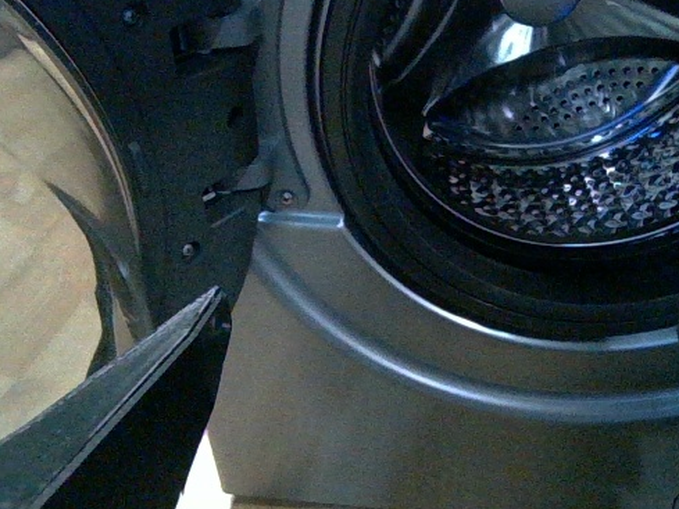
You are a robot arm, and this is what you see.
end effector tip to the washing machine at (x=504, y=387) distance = 364 mm
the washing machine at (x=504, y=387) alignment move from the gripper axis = right by 74 mm, down by 274 mm
